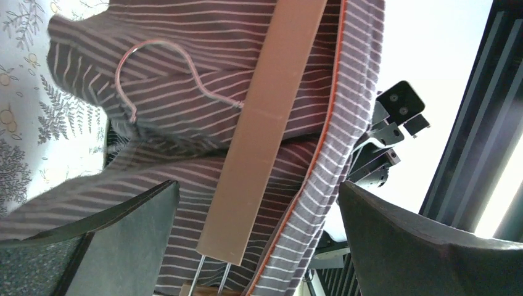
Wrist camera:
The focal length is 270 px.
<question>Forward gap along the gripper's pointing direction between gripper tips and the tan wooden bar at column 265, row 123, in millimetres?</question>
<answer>28 millimetres.</answer>
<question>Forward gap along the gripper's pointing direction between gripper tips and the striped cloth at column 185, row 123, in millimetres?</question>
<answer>29 millimetres.</answer>
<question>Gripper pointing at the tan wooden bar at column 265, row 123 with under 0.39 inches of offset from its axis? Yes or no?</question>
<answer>No.</answer>
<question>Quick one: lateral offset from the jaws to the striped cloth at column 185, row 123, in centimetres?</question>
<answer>4.2 centimetres to the left.</answer>
